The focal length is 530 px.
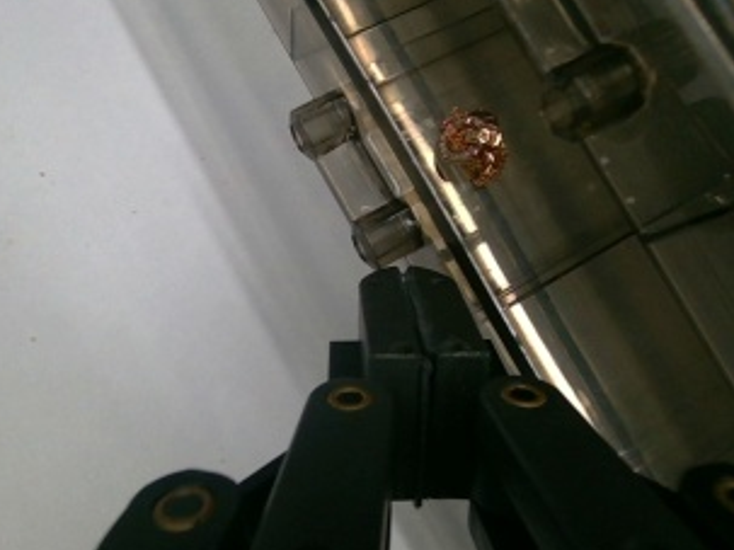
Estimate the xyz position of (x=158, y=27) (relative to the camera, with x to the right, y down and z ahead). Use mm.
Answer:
(-64, -75, 158)

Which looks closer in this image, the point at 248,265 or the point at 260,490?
the point at 260,490

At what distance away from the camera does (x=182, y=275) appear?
147mm

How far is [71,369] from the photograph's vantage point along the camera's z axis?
0.456 feet

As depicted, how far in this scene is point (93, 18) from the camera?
6.15 inches

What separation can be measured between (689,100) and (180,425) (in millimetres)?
133

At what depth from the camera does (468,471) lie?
0.260 ft

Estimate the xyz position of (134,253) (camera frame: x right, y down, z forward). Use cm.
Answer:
(-6.5, -0.6, 14.6)

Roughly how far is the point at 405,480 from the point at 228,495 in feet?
0.106

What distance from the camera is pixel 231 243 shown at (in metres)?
0.150

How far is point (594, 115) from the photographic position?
7.3 cm

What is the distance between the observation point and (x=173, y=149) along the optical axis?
6.01 inches

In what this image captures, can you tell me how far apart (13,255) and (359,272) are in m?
0.096

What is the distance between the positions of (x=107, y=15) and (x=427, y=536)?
0.177 meters

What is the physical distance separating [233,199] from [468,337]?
3.77 inches

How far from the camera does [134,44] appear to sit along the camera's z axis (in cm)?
15.6

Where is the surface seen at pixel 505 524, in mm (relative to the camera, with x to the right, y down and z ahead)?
(19, 34, 71)

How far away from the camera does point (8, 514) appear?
13.1cm

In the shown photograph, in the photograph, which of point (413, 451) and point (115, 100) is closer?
point (413, 451)

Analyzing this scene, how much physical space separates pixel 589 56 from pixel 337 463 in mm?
64

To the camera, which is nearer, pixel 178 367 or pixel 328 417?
pixel 328 417
